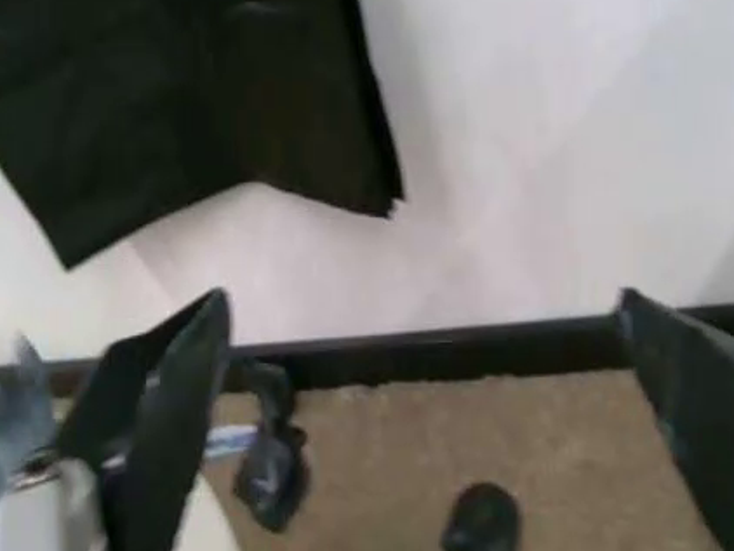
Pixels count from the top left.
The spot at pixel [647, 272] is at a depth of 45.6 centimeters.
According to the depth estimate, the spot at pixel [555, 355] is 51.7 centimeters from the camera.
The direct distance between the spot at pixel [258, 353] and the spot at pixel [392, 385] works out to 14.2 centimeters.
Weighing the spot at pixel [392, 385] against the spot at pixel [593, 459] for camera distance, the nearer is the spot at pixel [593, 459].
